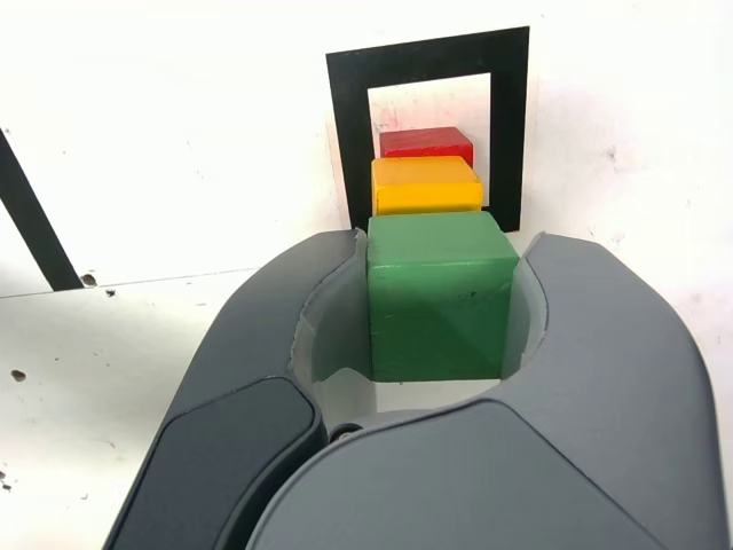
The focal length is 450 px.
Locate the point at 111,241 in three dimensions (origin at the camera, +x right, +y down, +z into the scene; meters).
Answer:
(-0.146, -0.020, 0.258)

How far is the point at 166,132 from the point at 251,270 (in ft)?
0.291

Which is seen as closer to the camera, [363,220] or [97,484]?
[363,220]

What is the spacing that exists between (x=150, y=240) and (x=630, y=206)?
10.92 inches

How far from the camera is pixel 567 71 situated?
218mm

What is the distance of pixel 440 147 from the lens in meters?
0.196

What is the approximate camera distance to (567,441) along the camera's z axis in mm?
57

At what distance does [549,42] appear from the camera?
21.2cm

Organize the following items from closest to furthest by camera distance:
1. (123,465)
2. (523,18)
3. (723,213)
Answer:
(523,18) → (723,213) → (123,465)

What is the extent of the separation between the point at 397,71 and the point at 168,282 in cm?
18.0

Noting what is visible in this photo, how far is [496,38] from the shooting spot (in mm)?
211

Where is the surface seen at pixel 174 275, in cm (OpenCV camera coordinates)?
(-11.4, 0.0, 27.1)

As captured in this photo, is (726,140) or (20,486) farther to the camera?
(20,486)

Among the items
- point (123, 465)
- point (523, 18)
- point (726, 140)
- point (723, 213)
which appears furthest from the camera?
point (123, 465)

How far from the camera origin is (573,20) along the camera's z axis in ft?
0.681

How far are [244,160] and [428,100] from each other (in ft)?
0.331

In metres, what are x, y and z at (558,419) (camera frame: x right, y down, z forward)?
(0.026, 0.019, 0.059)

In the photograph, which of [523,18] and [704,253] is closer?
[523,18]

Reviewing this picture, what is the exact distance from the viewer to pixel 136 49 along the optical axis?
21.0cm

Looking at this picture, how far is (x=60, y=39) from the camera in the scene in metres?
0.207

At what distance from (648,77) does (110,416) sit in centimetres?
40.2

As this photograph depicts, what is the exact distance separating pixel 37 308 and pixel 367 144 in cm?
23.2

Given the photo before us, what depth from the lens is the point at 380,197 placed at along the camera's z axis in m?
0.158
